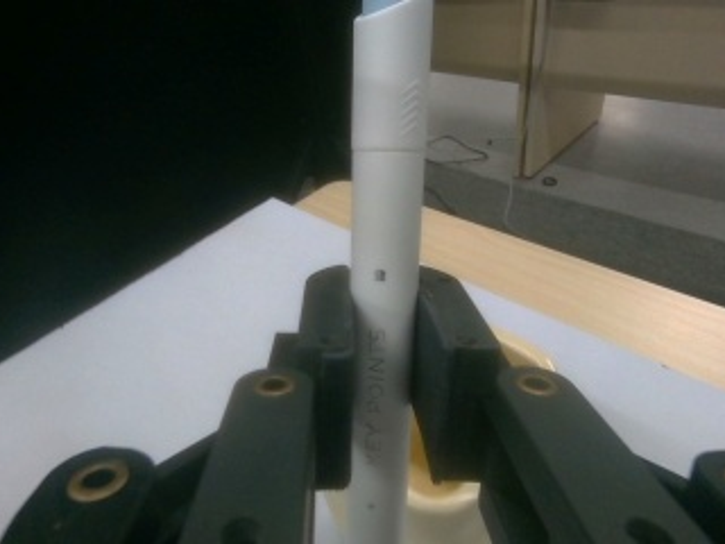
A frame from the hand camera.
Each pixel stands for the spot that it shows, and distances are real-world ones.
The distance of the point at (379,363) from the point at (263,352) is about 29.2 cm.
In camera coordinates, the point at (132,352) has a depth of 38.5 cm.
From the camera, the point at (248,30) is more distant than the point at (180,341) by 75.1 cm.
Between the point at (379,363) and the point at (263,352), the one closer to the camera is the point at (379,363).
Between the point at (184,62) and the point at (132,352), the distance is 86.7 cm.
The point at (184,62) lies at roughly 104.8 cm from the camera.
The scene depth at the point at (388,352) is 9.1 cm.
